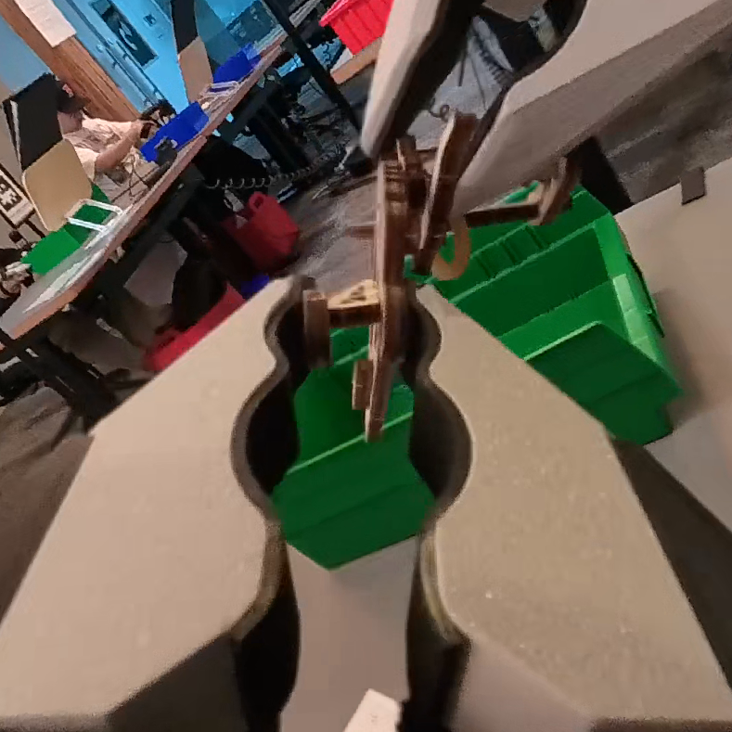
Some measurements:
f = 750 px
Q: Am I right that the surface at x=646, y=413 is closer to the camera than the surface at x=615, y=599, or not? Write 1 for yes and 0 for no.
A: 0
Q: how far away is the surface at x=547, y=514 from the camera in this shot
[cm] Roughly is fine.
A: 8 centimetres.
Q: From the camera's point of view, is the surface at x=345, y=237 or the surface at x=433, y=547 farther away?
A: The surface at x=345, y=237.
Q: What's the camera depth reading for the surface at x=489, y=725 (cm)? Roughly is fine.
A: 7 centimetres.
